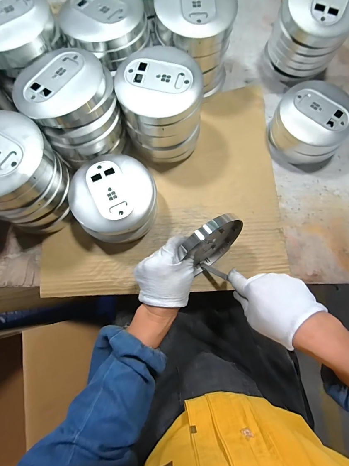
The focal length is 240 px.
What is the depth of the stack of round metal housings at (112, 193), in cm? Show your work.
Edges: (112, 154), (112, 243)
Actual span ≈ 15.7 cm
Span in the image = 243 - 154 = 89 px
Distance from the camera = focal length * actual span / span in the image = 240 * 15.7 / 89 = 42.3 cm
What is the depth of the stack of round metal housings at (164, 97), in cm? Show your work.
Edges: (158, 45), (158, 163)
Actual span ≈ 21.0 cm
Span in the image = 163 - 45 = 118 px
Distance from the camera = focal length * actual span / span in the image = 240 * 21.0 / 118 = 42.7 cm
